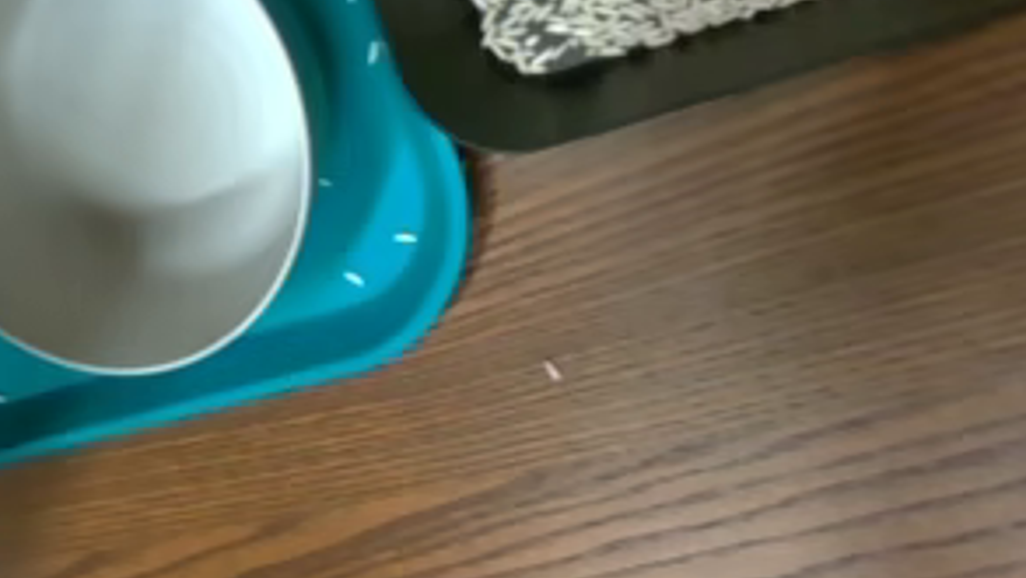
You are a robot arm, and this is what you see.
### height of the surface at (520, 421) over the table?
It's 0 millimeters up.

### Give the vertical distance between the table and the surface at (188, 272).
Its height is 17 millimeters.

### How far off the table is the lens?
The camera is at 277 millimeters.

